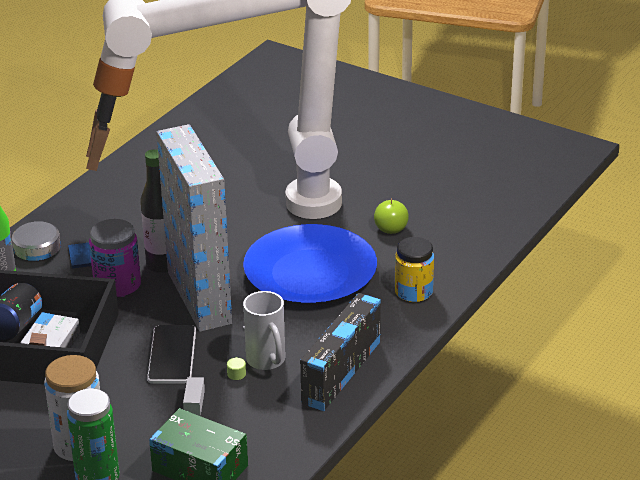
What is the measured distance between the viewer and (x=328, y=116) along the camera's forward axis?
9.923 ft

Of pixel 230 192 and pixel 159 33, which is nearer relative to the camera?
pixel 159 33

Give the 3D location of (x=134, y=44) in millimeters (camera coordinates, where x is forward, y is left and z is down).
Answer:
(2898, 321, -338)

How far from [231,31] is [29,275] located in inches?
94.10

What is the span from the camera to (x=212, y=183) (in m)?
2.689

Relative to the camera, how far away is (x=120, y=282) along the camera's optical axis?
290.4cm

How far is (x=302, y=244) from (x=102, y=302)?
1.387ft

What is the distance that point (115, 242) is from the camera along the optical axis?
2.861 metres

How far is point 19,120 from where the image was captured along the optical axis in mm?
4717

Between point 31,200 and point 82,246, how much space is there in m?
1.383

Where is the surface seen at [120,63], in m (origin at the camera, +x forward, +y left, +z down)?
(2.920, 0.348, -0.308)

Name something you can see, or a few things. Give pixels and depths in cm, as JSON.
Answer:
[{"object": "can", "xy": [18, 309], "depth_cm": 276.3}]

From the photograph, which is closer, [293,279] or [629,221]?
[293,279]

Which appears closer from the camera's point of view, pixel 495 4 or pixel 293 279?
pixel 293 279

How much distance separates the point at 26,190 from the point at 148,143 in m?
1.163

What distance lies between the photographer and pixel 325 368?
2630 mm

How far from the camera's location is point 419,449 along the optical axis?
11.737 feet

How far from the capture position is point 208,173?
8.876 feet
